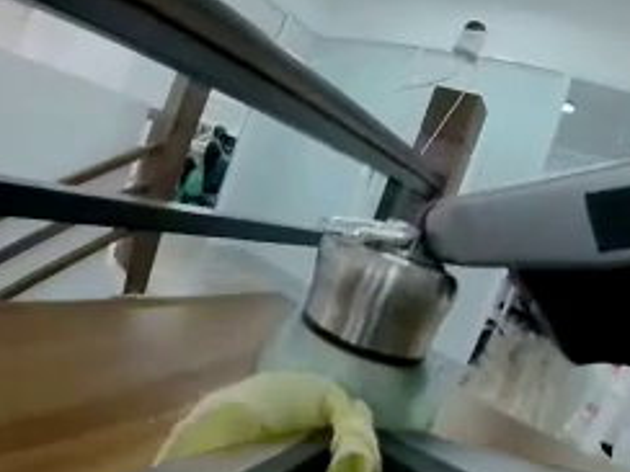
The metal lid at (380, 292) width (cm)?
4.8 cm

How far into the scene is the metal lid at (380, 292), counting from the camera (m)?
0.126 m

